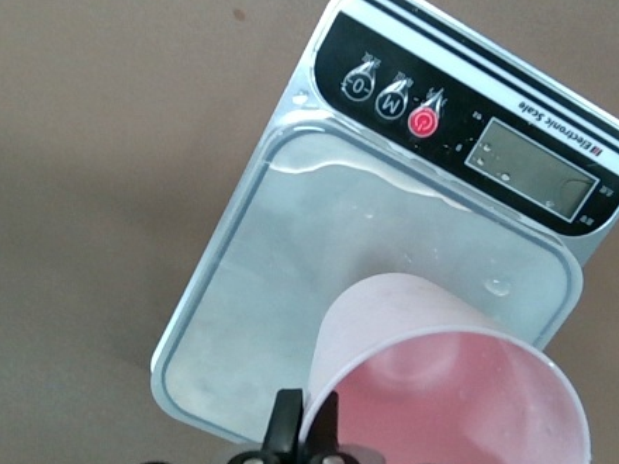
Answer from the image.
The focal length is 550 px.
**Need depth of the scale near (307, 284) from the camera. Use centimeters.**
22.2 centimeters.

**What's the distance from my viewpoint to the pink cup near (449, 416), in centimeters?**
19.9 centimeters.

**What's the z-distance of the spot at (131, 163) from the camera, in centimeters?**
24.1 centimeters.

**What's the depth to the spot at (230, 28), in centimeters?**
22.0 centimeters.

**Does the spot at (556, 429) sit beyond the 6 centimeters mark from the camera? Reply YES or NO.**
YES.

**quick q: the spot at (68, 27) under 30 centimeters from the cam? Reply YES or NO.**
YES.

